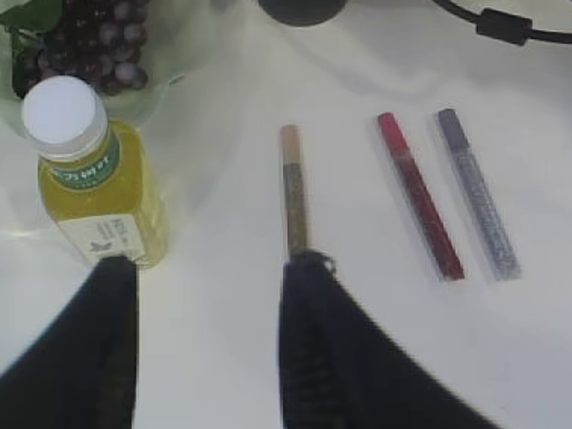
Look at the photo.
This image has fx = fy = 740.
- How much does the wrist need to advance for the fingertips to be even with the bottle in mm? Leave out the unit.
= 262
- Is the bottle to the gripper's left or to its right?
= left
